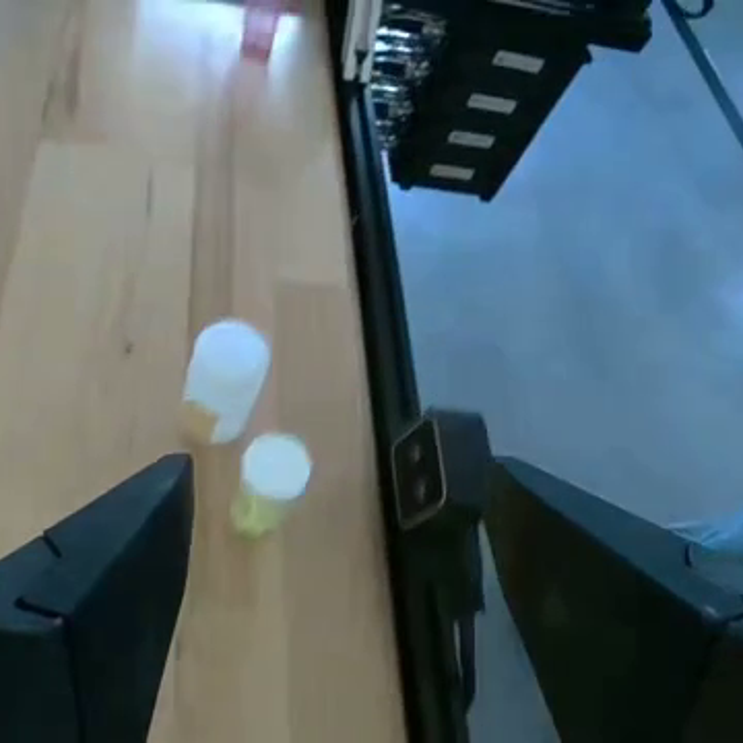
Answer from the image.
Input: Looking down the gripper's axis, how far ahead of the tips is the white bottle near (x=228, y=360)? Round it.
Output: Looks like 17 centimeters.
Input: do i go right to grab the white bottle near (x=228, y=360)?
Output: no
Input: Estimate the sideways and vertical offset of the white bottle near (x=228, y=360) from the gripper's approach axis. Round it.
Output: You'd move 3 centimeters to the left and 3 centimeters down.
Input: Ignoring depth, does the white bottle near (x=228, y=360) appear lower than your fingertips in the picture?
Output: No.
